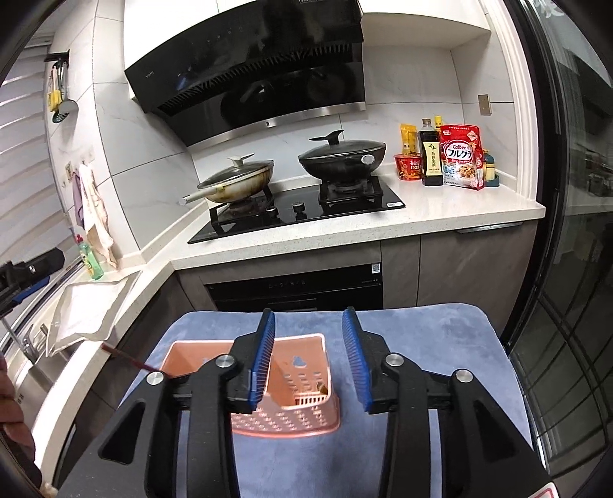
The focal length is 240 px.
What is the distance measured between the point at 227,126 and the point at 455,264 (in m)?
1.09

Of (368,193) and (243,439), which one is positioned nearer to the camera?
(243,439)

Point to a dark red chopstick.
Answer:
(127, 357)

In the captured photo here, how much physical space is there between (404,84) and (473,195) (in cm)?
63.9

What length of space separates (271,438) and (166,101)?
3.593 ft

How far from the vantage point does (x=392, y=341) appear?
0.36m

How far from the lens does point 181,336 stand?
0.46 meters

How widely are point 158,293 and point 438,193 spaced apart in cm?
101.2

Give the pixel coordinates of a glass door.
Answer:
(567, 268)

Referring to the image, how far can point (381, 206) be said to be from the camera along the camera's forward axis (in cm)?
70.0

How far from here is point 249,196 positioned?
0.93 metres

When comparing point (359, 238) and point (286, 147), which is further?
point (286, 147)

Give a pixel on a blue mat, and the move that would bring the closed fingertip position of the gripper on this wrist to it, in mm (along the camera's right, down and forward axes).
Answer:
(422, 345), offset (185, 107, 209)

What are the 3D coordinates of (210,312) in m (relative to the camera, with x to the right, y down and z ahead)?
(-0.233, 0.130, 0.523)

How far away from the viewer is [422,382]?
0.06m

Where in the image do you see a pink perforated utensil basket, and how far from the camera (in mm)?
(295, 418), 217 mm

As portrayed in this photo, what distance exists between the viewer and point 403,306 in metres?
0.76

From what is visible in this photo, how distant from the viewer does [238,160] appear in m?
0.81

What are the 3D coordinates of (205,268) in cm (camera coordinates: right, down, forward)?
(-33.6, 3.6, 72.8)

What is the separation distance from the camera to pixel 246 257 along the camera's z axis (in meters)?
0.68

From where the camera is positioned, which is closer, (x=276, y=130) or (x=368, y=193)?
(x=368, y=193)
